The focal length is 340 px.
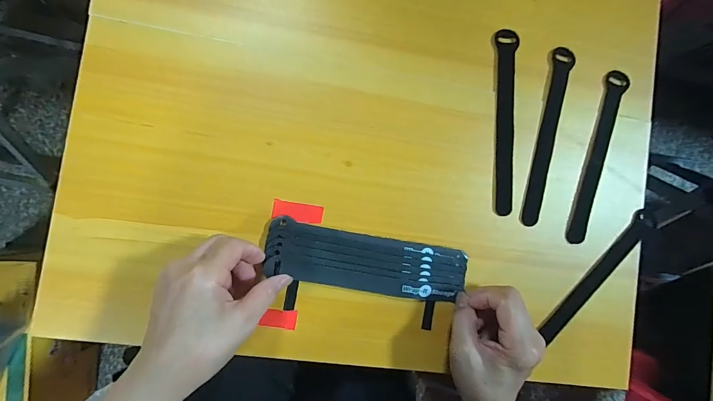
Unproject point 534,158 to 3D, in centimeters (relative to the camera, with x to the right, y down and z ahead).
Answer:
(18.9, -4.5, 36.2)

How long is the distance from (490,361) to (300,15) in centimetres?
38.1

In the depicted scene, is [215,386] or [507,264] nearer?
[507,264]

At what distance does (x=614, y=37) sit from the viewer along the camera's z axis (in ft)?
1.235

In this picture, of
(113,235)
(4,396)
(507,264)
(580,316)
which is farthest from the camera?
(4,396)

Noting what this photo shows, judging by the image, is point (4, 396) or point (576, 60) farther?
point (4, 396)

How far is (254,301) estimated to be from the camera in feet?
0.899

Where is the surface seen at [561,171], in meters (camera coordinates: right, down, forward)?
(0.218, -0.031, 0.362)

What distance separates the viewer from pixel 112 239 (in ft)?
1.020

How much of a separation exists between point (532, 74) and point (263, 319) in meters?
0.375

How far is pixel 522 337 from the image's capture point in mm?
275

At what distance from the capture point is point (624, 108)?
376mm

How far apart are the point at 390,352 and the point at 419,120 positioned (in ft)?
0.782

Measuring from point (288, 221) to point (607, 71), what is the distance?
0.386 meters

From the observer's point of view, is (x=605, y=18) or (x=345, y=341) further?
(x=605, y=18)

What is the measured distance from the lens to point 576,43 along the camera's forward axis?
1.232 ft

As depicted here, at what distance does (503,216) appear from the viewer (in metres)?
0.357

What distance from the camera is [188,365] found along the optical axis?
237 millimetres

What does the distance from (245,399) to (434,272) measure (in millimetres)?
302

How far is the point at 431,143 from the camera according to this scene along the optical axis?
357 mm

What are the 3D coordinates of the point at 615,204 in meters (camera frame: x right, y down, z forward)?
(0.280, 0.005, 0.367)

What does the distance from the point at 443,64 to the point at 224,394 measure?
18.81 inches

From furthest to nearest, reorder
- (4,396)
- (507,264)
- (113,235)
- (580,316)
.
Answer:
1. (4,396)
2. (580,316)
3. (507,264)
4. (113,235)
